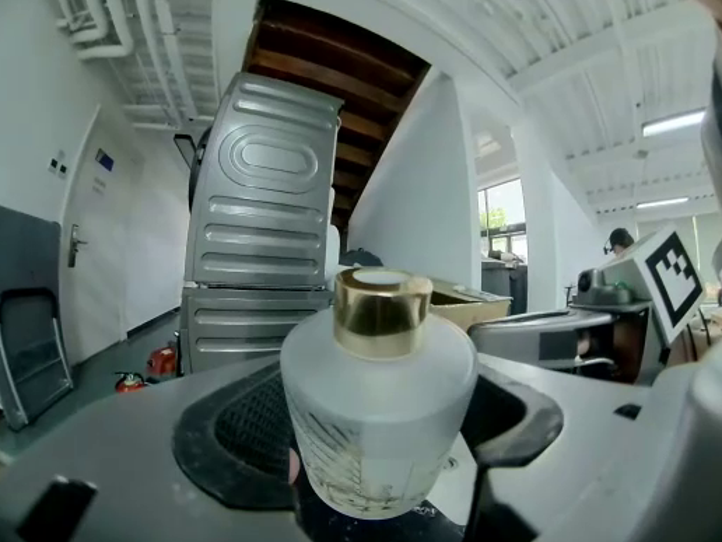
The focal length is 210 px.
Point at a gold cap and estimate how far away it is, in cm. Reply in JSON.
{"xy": [379, 303], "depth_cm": 6.5}
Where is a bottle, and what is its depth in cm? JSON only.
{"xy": [379, 376], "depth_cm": 6.1}
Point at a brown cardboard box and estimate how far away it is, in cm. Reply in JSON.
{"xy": [469, 308], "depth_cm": 69.0}
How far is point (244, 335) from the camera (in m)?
0.598
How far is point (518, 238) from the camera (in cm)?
603.0
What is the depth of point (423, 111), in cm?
147.8
